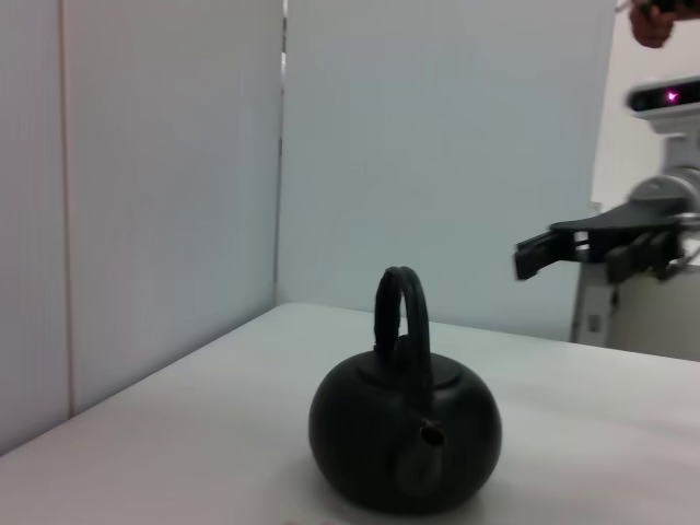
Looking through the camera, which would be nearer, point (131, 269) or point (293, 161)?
point (131, 269)

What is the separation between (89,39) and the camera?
0.53m

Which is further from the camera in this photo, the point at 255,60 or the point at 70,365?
the point at 255,60

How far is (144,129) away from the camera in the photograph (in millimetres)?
611

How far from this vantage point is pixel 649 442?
0.55 m

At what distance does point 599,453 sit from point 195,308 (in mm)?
427

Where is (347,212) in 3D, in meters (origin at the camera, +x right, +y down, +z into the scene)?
(0.006, -0.070, 0.886)

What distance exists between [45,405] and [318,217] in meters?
0.45

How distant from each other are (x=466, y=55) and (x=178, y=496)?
1.970 ft

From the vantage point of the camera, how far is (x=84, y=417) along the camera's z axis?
1.841 feet

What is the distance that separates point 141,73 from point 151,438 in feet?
1.04

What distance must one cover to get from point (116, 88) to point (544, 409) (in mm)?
470

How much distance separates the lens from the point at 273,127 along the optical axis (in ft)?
2.83

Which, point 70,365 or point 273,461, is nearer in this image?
point 273,461

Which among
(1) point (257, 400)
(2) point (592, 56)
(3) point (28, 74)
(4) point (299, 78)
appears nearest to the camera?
(3) point (28, 74)

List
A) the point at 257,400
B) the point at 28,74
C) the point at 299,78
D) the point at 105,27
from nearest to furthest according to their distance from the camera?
the point at 28,74 → the point at 105,27 → the point at 257,400 → the point at 299,78

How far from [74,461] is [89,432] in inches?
1.86

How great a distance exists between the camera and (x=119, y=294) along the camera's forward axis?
1.981 ft

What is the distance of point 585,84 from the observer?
0.78 m

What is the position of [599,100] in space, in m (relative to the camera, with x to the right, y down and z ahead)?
(0.297, -0.191, 0.777)

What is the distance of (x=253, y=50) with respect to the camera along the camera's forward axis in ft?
2.59

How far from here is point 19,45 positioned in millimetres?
468

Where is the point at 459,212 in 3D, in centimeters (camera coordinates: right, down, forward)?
(14.8, -6.6, 84.4)
